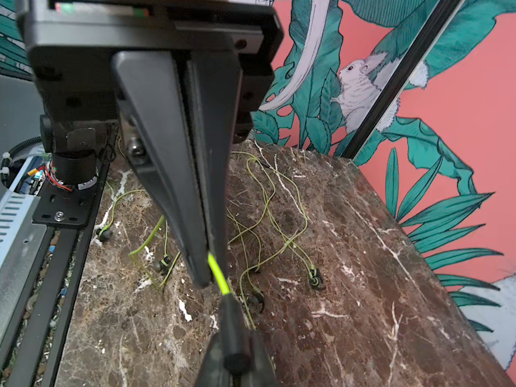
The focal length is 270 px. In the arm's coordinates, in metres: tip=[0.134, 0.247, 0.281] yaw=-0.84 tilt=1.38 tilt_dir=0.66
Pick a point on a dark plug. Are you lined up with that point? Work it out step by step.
Dark plug: at (232, 327)
Spot straight below the gripper: (234, 345)
Offset right in the image: about -0.006 m
Offset up in the image: about -0.002 m
Image right, in the arm's axes = (cos(yaw), sin(yaw)) = (cos(-0.84), sin(-0.84)) = (0.667, -0.745)
Image up, in the arm's axes = (-sin(yaw), cos(yaw)) = (0.745, 0.667)
Move = offset right * image right + offset up * image up = -0.006 * (0.667, -0.745) + (-0.002) * (0.745, 0.667) = (-0.005, 0.003) m
New position = tip + move = (0.134, 0.247) + (-0.005, 0.003) = (0.129, 0.250) m
Length of the move = sqrt((-0.005)^2 + 0.003^2) = 0.006 m
Lined up (within 0.02 m)? 0.006 < 0.02, so yes
